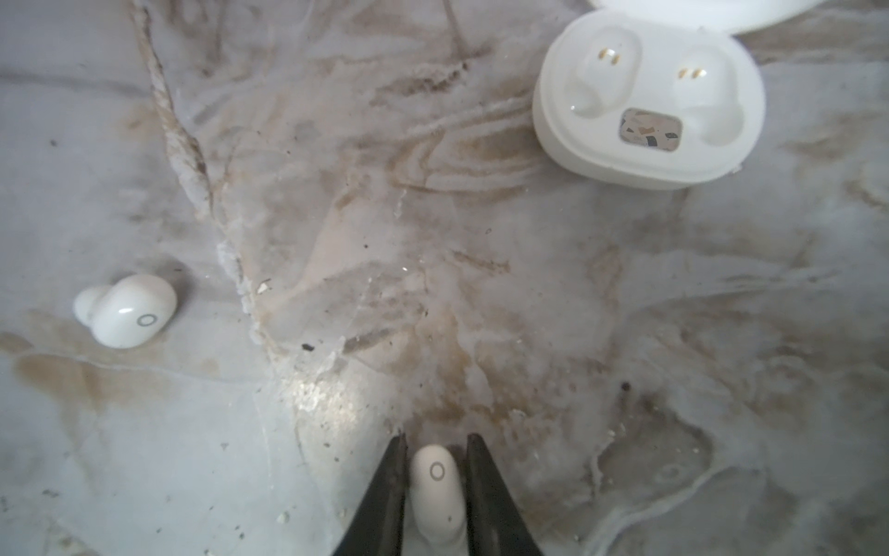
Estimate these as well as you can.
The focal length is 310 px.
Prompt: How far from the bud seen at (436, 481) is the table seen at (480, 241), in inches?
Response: As the crow flies, the table seen at (480, 241) to the bud seen at (436, 481) is 2.6 inches.

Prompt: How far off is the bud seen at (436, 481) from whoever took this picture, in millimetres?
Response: The camera sees the bud seen at (436, 481) at a depth of 88 millimetres.

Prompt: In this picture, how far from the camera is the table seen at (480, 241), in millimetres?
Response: From where the picture was taken, the table seen at (480, 241) is about 99 millimetres away.

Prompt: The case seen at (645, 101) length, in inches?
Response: Based on the photo, the length of the case seen at (645, 101) is estimated at 2.4 inches.

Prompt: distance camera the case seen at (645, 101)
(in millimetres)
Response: The depth of the case seen at (645, 101) is 84 millimetres.

